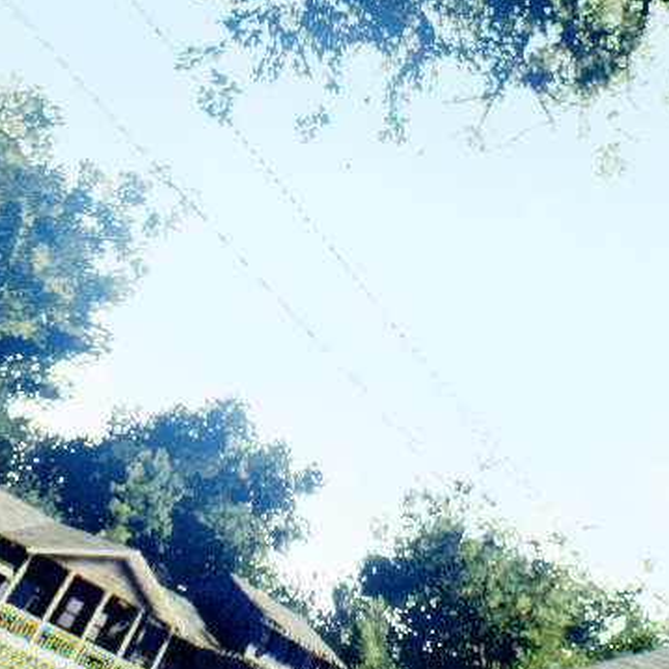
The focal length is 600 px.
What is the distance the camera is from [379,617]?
3252 inches

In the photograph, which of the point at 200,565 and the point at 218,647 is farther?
the point at 200,565

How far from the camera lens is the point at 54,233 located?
28200mm

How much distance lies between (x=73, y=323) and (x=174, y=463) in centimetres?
2127

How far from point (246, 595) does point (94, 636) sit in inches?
587

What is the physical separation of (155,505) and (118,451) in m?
7.01

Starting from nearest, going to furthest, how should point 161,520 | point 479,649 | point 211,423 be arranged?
point 479,649, point 161,520, point 211,423

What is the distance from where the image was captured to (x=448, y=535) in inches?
1821

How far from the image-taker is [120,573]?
34223 mm

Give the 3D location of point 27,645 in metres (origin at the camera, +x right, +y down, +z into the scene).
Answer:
(-14.97, 14.76, 30.66)

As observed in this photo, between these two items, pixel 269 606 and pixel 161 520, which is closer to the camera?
pixel 269 606

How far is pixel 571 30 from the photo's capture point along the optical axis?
9280 mm

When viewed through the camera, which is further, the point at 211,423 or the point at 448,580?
the point at 211,423

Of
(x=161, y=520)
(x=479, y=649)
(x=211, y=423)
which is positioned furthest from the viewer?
(x=211, y=423)

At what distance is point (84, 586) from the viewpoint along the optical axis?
37818 millimetres

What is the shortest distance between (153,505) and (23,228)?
47.9 m

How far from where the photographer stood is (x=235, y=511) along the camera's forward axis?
6387cm

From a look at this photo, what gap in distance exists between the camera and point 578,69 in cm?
988

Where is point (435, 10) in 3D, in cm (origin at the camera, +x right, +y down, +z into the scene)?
(195, -639, 1101)

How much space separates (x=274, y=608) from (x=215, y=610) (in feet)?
17.0

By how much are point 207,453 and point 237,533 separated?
11.4 metres

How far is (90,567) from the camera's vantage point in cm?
3300

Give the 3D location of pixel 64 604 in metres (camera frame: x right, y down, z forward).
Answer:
(-15.94, 15.49, 36.88)
